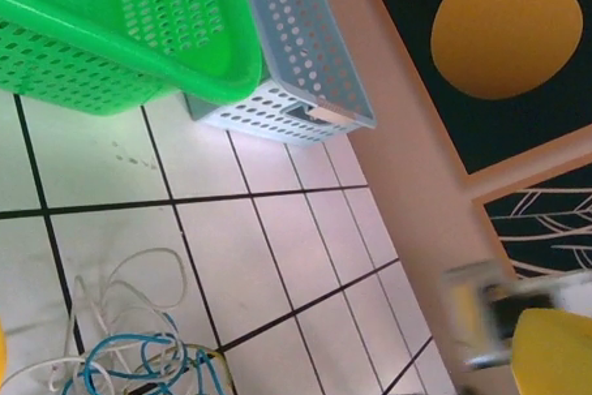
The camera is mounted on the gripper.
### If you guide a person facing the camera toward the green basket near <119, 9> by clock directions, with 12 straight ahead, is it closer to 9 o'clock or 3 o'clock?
3 o'clock

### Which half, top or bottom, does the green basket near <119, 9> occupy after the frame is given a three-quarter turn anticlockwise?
top

